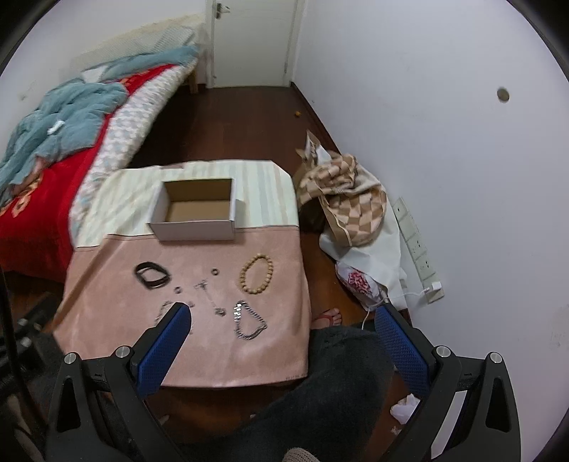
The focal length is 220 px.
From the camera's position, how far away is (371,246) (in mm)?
840

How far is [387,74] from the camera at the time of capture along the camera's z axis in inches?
27.22

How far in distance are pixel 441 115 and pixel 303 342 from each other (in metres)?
0.804

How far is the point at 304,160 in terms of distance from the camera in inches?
40.22

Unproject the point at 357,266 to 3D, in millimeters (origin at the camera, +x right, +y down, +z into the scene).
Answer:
(285, 96, 804)

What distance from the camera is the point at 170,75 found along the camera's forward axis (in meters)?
1.016

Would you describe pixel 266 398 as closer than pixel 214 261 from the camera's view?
No

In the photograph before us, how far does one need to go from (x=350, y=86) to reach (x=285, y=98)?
1.076 m

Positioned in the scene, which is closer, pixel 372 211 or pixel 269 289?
pixel 269 289

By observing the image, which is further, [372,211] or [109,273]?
[372,211]

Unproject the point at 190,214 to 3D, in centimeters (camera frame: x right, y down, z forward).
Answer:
(-21.8, -6.3, 48.6)

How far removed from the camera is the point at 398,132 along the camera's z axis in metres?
0.752

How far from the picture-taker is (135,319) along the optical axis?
1.134ft

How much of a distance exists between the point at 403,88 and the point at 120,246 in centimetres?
111.1

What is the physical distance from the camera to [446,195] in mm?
575

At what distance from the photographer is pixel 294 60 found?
1.788 meters

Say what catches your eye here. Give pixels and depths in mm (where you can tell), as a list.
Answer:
- small cloth-covered table (117,305): 350 mm
- heavier silver chain bracelet (248,320)
- black wristband (152,275): 399 mm
- open empty cardboard box (197,211): 494 mm
- wooden bead bracelet (256,273)
- power strip (418,248): 739 mm

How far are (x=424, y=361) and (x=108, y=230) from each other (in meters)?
0.622
